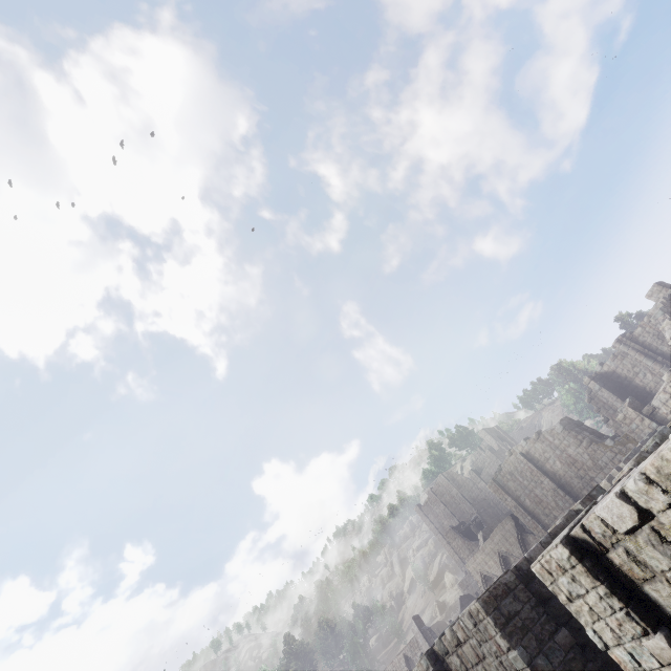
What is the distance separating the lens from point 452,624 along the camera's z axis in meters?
9.78

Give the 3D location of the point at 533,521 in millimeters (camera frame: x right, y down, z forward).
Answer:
(17571, 16545, 29828)

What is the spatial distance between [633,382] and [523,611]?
30408 mm

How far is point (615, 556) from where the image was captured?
198 inches

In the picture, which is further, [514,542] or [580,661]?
[514,542]

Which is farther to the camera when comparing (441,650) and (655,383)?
(655,383)

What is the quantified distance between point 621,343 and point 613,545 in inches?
1239

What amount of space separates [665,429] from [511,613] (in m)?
5.48

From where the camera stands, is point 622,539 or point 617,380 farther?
point 617,380

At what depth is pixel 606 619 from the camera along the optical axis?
5.20m

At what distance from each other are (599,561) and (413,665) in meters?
53.3

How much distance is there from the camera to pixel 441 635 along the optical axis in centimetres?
1043

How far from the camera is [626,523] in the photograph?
4688 mm

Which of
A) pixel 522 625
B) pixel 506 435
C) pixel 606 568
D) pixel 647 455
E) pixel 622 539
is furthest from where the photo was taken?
pixel 506 435

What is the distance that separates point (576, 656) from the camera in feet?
23.8

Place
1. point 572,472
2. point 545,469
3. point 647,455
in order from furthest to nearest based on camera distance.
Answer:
point 545,469
point 572,472
point 647,455

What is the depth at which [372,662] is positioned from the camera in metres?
71.1

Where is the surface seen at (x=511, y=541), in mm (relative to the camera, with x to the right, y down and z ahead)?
(17028, 19976, 32531)

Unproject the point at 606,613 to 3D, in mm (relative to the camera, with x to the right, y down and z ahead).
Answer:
(4175, 4288, 5168)

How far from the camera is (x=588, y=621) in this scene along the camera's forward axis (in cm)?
552

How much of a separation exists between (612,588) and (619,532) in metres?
0.98

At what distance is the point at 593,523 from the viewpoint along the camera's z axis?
5.16 m

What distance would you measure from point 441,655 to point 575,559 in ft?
27.6
